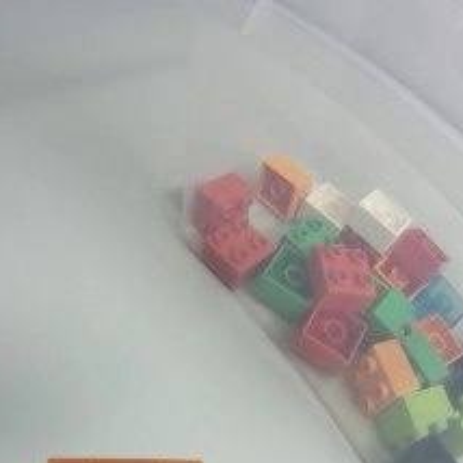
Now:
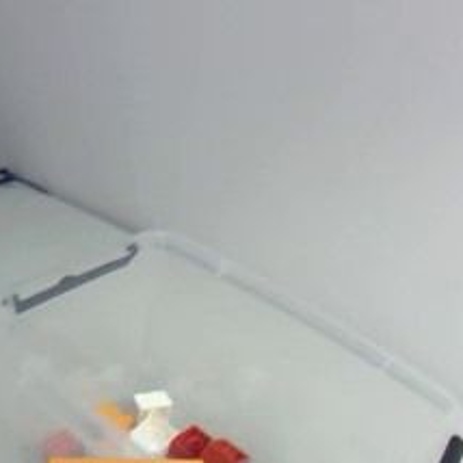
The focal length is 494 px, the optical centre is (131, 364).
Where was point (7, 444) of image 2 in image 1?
[141, 188]
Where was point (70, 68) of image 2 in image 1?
out of view
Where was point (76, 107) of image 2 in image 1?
out of view
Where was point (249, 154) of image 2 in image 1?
out of view
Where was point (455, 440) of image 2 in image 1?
out of view
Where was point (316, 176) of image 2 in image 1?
out of view
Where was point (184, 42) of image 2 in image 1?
out of view
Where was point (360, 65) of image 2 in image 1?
out of view
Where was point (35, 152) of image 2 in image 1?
out of view
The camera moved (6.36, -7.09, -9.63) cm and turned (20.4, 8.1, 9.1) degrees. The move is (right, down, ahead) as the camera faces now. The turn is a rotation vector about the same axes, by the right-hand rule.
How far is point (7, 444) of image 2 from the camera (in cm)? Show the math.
In image 1: (141, 188)
Lens distortion: too large to triangulate
Estimated depth ≈ 43.9 cm
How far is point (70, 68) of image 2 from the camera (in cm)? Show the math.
In image 1: out of view, so can't triangulate
Estimated depth ≈ 69.3 cm
